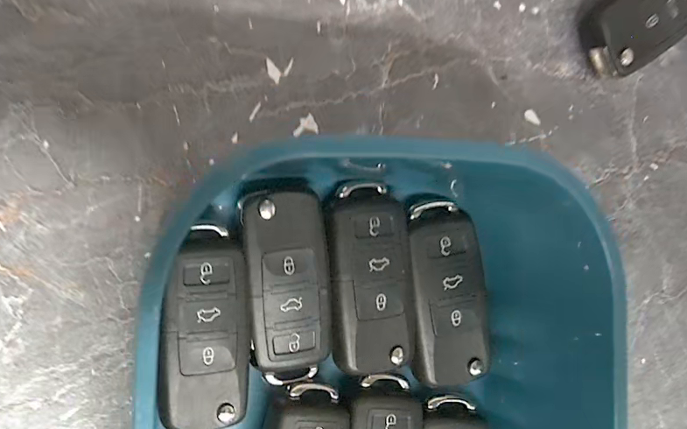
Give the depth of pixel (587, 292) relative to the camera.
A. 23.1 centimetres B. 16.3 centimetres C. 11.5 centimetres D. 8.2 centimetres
A
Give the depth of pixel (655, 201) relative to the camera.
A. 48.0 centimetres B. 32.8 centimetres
B
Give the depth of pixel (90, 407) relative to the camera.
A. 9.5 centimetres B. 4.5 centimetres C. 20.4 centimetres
C
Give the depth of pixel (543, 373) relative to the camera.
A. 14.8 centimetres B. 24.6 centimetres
B
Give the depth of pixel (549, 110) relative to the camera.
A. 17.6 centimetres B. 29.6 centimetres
B
